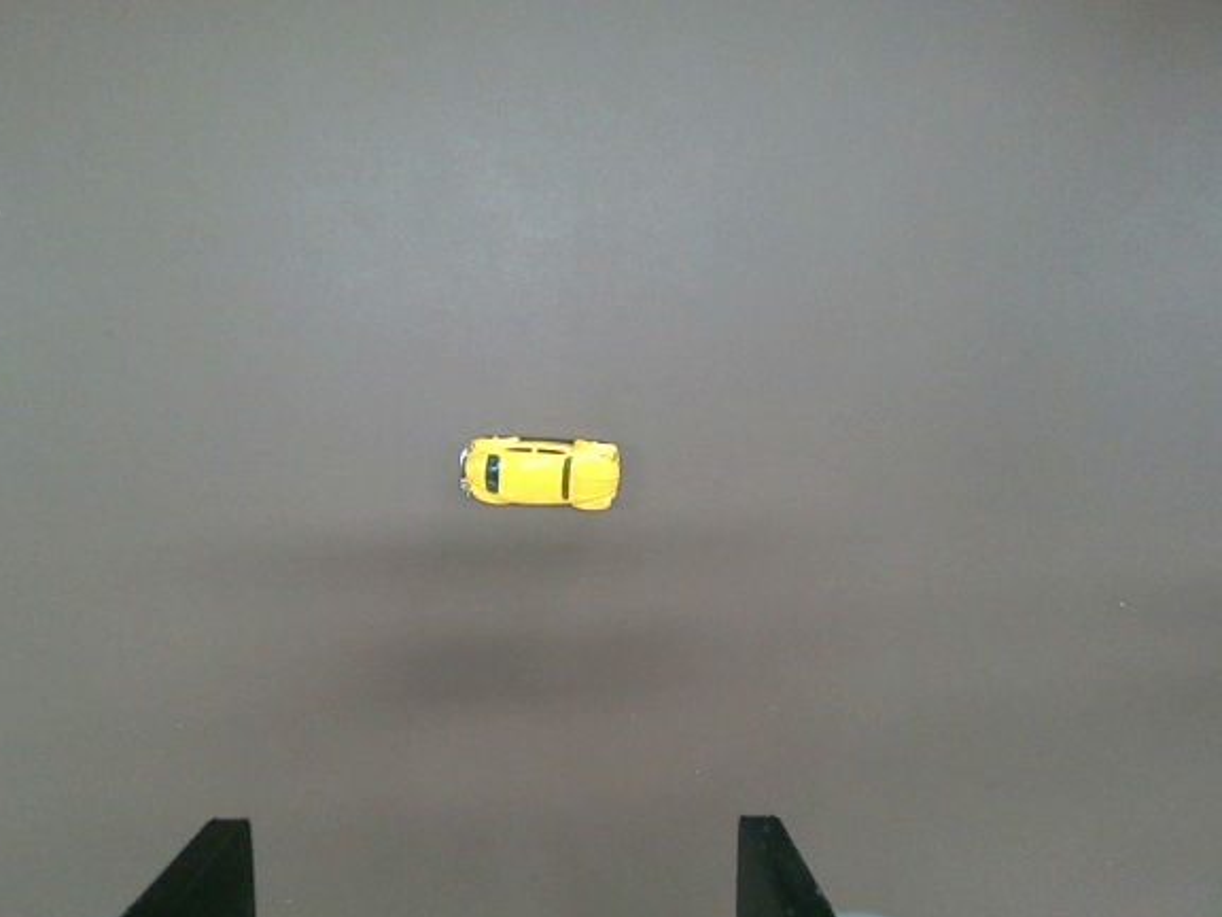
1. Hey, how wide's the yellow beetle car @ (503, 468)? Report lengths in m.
0.046 m.
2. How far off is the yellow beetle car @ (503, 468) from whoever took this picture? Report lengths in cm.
55.4 cm.
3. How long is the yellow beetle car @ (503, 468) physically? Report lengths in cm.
10.8 cm.
